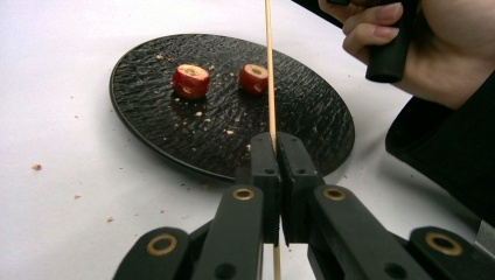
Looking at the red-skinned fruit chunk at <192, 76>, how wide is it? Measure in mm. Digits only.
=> 28
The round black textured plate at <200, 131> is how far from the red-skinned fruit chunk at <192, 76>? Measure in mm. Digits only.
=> 47
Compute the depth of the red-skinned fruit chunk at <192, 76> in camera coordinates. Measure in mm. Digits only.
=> 201
